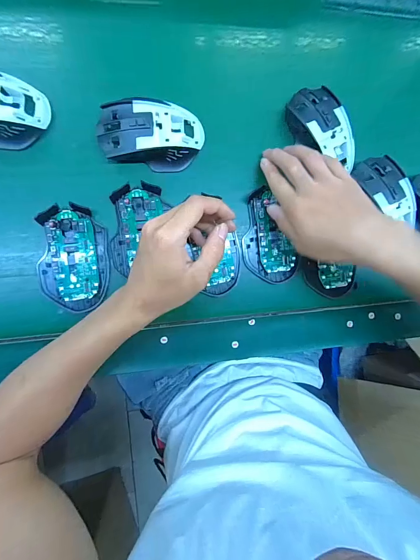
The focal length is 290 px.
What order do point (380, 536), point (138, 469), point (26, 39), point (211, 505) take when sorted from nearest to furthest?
point (380, 536)
point (211, 505)
point (26, 39)
point (138, 469)

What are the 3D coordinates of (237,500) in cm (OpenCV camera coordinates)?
(2.6, 21.0, 28.1)

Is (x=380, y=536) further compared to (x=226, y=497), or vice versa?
(x=226, y=497)

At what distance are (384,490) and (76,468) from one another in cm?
109.2

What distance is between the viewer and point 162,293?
263 mm

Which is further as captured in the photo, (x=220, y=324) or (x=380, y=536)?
(x=220, y=324)

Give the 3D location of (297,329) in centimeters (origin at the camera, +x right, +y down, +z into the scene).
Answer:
(11.7, 6.6, 39.1)

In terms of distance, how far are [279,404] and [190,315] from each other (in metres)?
0.192

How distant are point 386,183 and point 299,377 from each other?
325mm

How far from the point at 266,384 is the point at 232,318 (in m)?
0.155

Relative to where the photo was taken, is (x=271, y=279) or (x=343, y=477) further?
(x=271, y=279)

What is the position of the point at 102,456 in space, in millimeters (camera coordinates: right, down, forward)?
(-376, 619, 1035)

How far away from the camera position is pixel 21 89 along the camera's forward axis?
0.310 m

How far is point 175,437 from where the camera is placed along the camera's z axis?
1.471 feet

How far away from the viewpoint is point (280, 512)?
0.835 ft

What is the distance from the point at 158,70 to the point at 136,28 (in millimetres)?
47

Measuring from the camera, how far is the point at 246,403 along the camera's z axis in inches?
16.59

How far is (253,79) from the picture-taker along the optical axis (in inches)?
14.86

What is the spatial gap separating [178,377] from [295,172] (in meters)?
0.369

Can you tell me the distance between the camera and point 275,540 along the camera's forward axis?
231mm

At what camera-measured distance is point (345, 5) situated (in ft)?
1.226

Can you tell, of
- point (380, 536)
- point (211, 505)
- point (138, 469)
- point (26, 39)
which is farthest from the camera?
point (138, 469)

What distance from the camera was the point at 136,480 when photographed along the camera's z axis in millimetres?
1040
